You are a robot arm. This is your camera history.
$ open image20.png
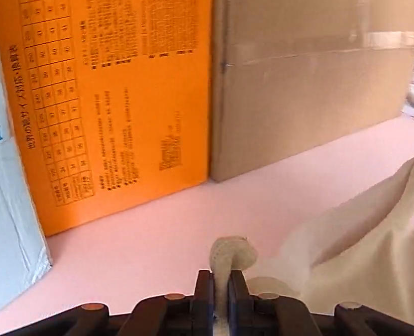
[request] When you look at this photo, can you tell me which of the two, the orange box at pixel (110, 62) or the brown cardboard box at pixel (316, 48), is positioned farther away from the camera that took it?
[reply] the brown cardboard box
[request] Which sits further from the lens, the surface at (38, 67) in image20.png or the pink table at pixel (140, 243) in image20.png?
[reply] the pink table at pixel (140, 243) in image20.png
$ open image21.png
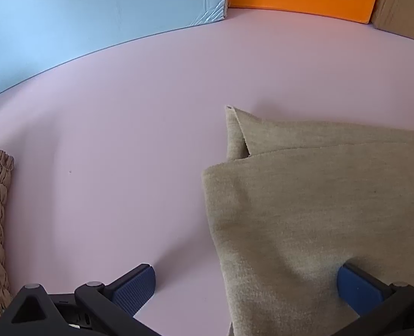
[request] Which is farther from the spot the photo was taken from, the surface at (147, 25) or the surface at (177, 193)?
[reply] the surface at (147, 25)
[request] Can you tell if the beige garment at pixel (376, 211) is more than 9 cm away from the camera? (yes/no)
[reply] yes
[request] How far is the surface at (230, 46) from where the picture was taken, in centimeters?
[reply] 28.6 cm
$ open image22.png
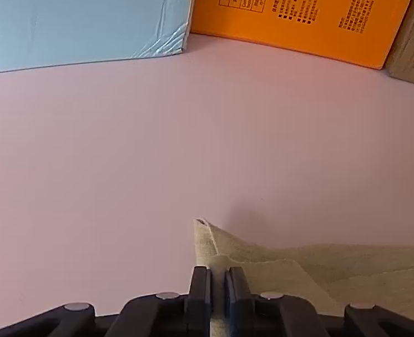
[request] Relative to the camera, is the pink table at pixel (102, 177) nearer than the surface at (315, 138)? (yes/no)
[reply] yes
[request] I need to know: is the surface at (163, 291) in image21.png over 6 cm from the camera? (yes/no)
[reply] yes
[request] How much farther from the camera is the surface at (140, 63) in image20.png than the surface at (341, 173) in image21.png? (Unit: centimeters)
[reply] 15.5 cm
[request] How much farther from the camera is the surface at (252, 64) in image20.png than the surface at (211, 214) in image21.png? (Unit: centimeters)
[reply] 21.6 cm
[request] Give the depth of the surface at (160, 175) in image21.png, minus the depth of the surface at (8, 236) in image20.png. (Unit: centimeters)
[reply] -6.8 cm
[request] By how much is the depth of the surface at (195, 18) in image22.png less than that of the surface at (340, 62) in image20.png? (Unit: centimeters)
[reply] 9.5 cm
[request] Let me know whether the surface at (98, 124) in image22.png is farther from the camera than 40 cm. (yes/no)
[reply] no
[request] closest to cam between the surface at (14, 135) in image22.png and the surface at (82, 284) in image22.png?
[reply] the surface at (82, 284) in image22.png
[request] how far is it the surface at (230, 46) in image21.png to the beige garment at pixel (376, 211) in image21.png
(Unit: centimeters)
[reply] 21.9 cm
